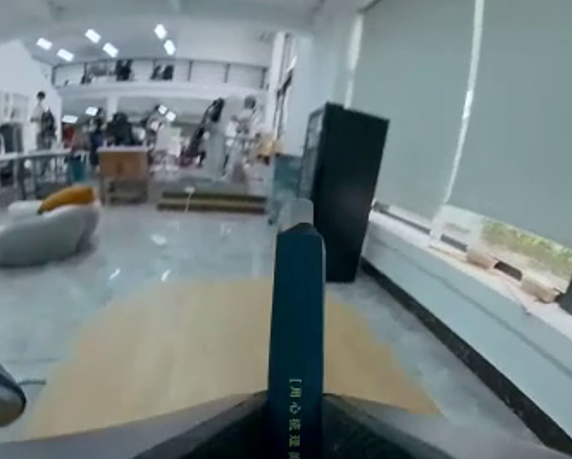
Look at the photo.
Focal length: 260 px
sensor-to-spot at <350, 199> distance (metres) ... 1.48
the slim packet depth (metres) ... 0.09
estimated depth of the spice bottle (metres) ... spice bottle not visible
more distant: the spot at <364, 197> or the spot at <378, 194> ... spot at <378, 194>
